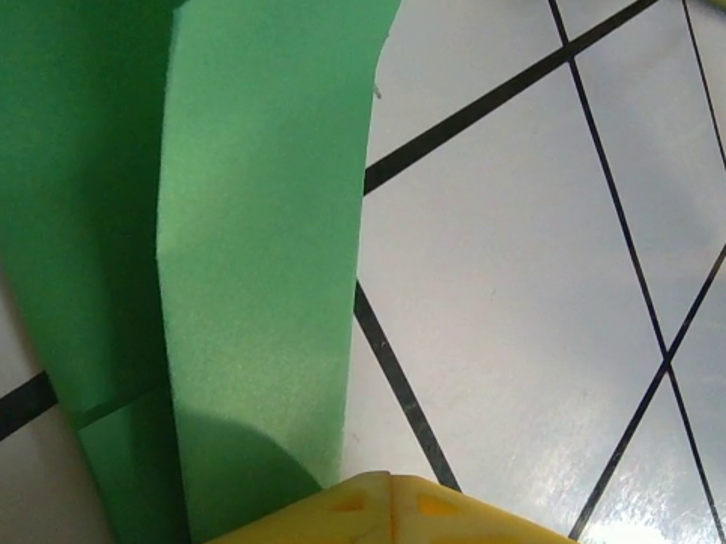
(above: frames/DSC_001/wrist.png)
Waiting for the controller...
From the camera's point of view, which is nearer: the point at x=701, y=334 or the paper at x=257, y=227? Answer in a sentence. The paper at x=257, y=227 is nearer the lens.
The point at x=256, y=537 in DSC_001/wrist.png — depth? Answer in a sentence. It's about 0.070 m away.
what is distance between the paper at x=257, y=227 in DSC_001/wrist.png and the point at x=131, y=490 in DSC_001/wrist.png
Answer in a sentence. That's roughly 0.037 m.
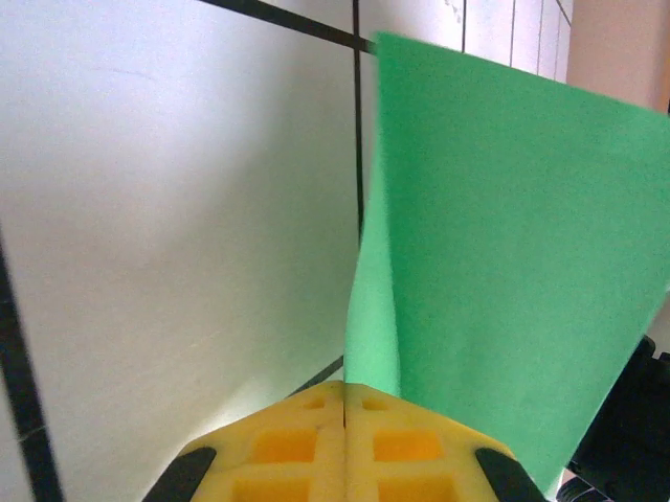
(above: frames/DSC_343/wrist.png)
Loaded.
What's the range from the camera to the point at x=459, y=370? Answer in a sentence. Its depth is about 0.126 m.
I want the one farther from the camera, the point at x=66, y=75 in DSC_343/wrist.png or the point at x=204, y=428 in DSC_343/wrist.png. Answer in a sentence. The point at x=204, y=428 in DSC_343/wrist.png is the more distant one.
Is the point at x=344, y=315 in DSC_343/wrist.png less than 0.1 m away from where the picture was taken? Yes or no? No.
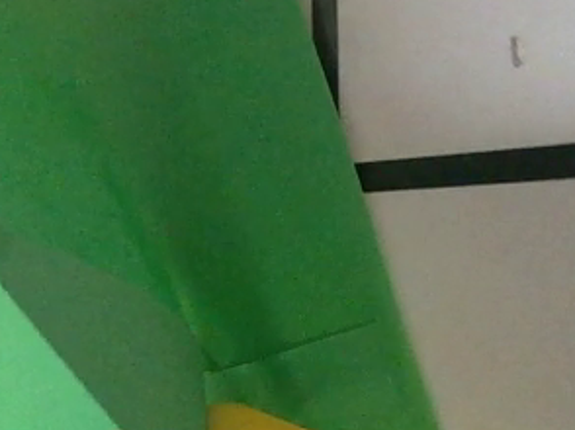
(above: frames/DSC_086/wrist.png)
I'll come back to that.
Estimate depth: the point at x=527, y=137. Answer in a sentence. I'd estimate 0.092 m.
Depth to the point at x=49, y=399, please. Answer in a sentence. It's roughly 0.126 m from the lens.
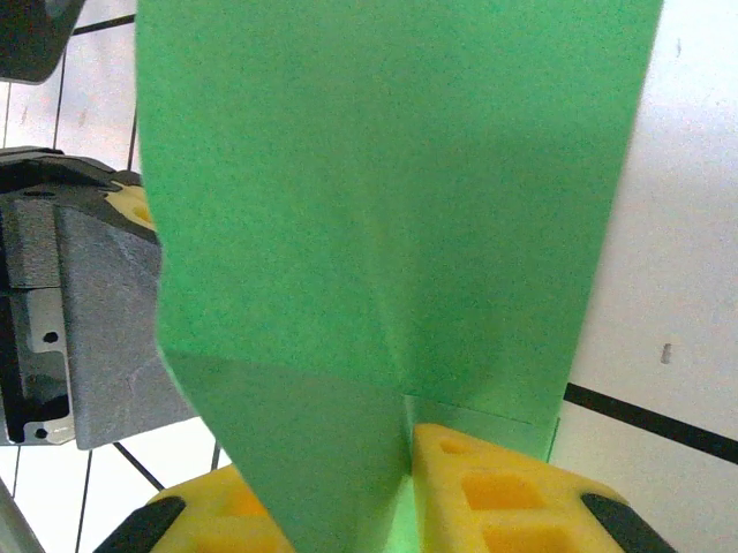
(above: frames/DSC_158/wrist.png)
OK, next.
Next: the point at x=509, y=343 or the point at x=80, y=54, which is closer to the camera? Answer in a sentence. That's the point at x=509, y=343.
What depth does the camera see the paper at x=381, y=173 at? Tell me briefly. Maybe 0.100 m.
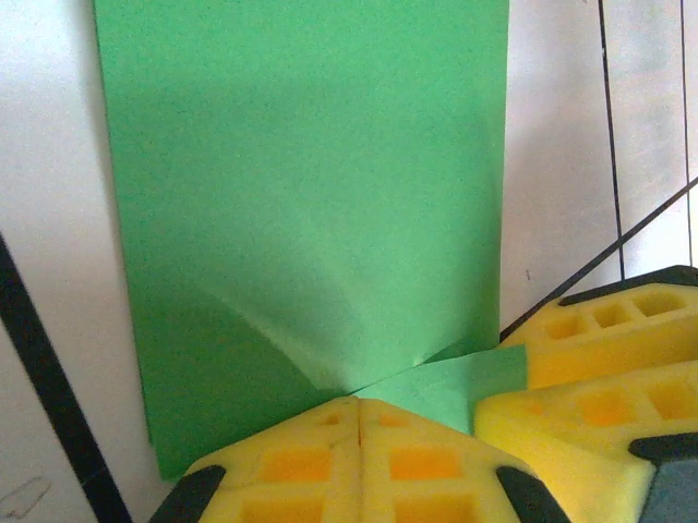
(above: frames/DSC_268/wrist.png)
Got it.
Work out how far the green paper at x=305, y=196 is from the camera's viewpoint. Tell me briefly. 0.085 m or so.
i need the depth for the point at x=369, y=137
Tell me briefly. 0.094 m, roughly.
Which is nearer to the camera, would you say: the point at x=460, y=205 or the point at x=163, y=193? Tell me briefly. The point at x=163, y=193.
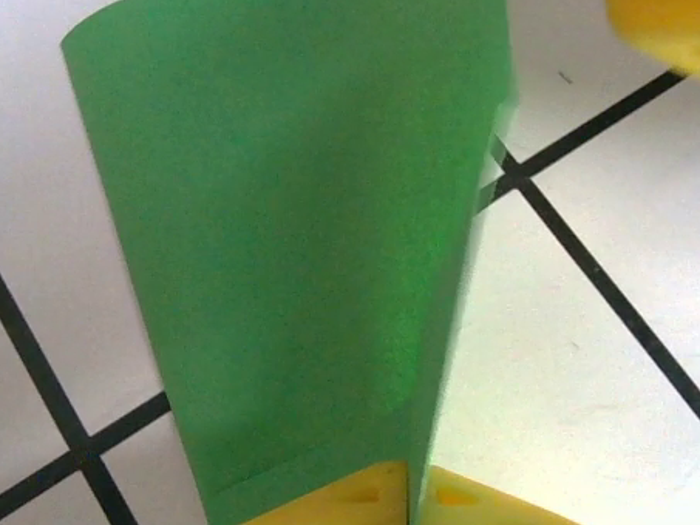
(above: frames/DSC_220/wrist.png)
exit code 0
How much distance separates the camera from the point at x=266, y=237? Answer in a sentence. Its depth is about 0.123 m.
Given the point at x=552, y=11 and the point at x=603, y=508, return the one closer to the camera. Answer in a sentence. The closer one is the point at x=603, y=508.
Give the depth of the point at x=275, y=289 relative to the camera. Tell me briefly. 0.119 m or so.
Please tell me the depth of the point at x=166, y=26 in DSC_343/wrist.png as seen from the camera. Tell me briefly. Estimated at 0.075 m.
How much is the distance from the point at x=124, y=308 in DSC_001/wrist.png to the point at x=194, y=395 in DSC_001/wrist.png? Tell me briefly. Straight line: 0.014 m.
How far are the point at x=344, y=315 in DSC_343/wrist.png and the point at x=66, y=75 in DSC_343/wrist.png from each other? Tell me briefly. Estimated: 0.099 m.
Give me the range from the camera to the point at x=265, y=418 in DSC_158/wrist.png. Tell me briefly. Approximately 0.059 m.
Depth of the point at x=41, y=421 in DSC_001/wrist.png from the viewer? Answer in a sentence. I'd say 0.068 m.
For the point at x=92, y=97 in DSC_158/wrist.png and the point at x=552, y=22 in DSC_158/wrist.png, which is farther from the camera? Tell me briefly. Probably the point at x=92, y=97 in DSC_158/wrist.png.
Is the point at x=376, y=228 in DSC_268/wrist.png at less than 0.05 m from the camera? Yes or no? No.
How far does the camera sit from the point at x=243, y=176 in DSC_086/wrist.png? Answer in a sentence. It's about 0.106 m away.
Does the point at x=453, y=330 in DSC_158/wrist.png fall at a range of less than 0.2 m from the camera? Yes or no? Yes.
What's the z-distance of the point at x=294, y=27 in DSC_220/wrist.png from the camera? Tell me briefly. Looks like 0.139 m.
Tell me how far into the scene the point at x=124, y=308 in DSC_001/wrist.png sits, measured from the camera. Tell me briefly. Estimated at 0.073 m.
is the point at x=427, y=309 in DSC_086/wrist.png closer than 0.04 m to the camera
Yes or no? No.
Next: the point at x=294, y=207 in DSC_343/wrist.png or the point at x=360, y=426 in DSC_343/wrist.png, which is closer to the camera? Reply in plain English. The point at x=360, y=426 in DSC_343/wrist.png, by the look of it.
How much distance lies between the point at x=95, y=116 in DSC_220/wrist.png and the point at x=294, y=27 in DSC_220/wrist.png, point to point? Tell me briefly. Looks like 0.047 m.
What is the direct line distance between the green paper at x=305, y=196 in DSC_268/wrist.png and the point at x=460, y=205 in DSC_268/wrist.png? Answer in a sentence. They're about 0.048 m apart.
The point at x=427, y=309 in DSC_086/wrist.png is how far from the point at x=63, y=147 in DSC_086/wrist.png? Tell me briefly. 0.055 m or so.
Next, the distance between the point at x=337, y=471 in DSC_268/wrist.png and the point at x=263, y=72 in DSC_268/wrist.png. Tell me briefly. Close to 0.068 m.
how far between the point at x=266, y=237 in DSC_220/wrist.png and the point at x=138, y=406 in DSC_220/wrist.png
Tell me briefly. About 0.040 m.
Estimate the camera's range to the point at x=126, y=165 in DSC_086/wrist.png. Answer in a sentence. That's 0.113 m.
